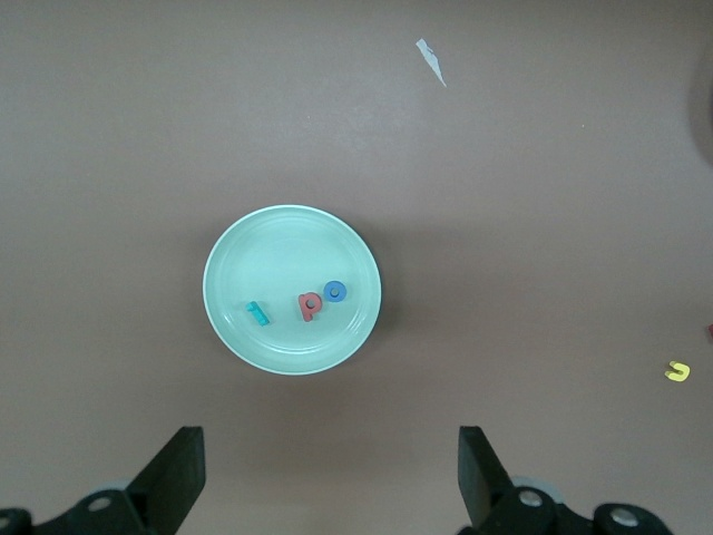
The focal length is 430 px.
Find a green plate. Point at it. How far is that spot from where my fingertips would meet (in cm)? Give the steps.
Where the fingertips would meet: at (332, 435), depth ≈ 16.4 cm
Green plate: at (281, 253), depth ≈ 49.3 cm
Forward = object depth − fingertip depth = 49.3 − 16.4 = 32.9 cm
Right of the fingertips ≈ -7.9 cm
Down from the fingertips ≈ -8.4 cm
Distance = √(forward² + right² + down²) = √(32.9² + (-7.9)² + (-8.4)²) = 34.9 cm
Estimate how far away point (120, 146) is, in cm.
46.5
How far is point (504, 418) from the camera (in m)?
0.556
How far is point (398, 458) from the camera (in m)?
0.566
